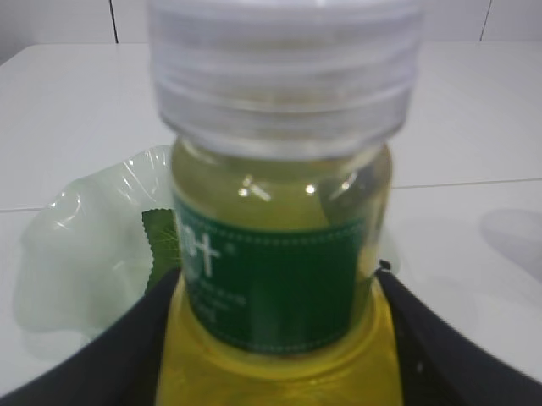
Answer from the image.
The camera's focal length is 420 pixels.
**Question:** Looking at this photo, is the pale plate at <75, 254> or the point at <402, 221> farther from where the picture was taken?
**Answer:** point at <402, 221>

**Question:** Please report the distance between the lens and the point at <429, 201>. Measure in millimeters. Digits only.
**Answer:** 386

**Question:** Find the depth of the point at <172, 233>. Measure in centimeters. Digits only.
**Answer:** 21.9

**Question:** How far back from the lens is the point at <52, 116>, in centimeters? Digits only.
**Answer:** 53.4

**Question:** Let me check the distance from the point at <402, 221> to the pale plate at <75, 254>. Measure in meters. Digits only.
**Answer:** 0.254

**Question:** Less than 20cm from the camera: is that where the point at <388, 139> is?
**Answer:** nope

